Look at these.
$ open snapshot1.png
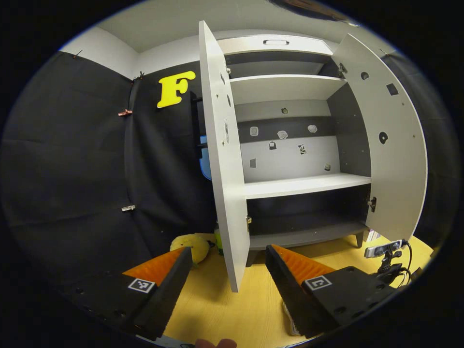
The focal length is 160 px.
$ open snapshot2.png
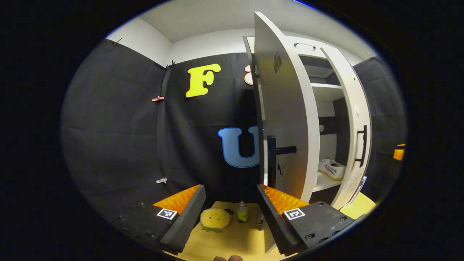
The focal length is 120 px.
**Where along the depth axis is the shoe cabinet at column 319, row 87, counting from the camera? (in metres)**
That's 0.343 metres.

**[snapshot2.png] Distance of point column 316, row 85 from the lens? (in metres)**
About 0.336 metres.

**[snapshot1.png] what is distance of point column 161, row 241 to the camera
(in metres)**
I'd estimate 0.875 metres.

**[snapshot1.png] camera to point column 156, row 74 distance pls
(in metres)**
The camera is 0.867 metres from point column 156, row 74.

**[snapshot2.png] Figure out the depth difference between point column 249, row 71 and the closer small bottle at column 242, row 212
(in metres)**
I'd say 0.287 metres.

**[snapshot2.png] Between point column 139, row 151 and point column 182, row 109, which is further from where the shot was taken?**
Point column 182, row 109.

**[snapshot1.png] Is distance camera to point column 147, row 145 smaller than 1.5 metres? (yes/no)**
Yes.

